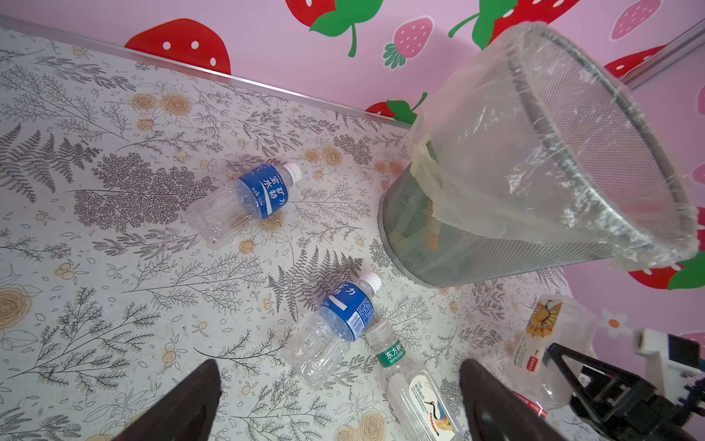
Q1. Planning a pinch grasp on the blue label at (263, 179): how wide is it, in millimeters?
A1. 44 mm

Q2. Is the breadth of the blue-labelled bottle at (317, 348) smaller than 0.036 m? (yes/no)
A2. No

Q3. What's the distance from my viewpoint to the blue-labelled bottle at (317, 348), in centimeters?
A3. 33.0 cm

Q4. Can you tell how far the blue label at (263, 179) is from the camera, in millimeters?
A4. 330 mm

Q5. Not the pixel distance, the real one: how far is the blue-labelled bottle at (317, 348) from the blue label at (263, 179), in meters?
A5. 0.222 m

